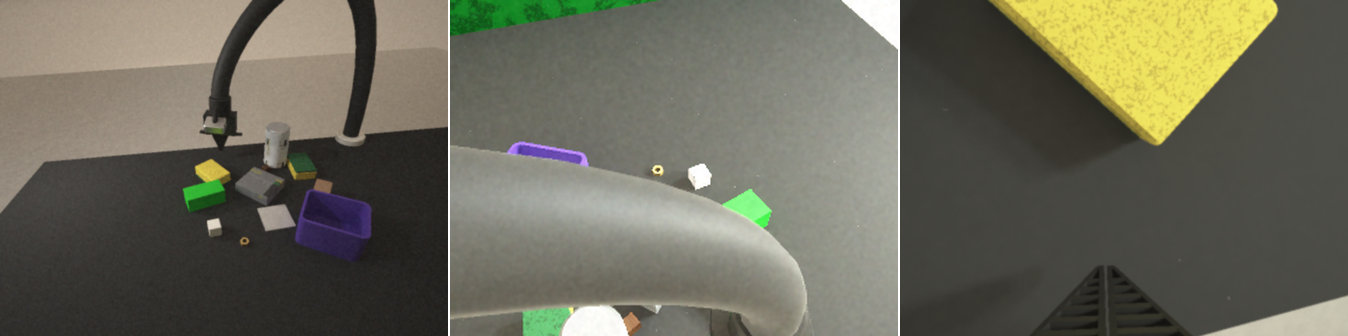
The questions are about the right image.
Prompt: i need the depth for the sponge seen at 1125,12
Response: Estimated at 9.7 cm.

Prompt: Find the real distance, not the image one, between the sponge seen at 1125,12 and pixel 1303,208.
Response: Just about 12.6 cm.

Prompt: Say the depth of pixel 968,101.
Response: Looks like 12.7 cm.

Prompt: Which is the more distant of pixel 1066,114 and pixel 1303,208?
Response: That's pixel 1303,208.

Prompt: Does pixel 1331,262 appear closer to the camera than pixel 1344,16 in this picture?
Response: Nope.

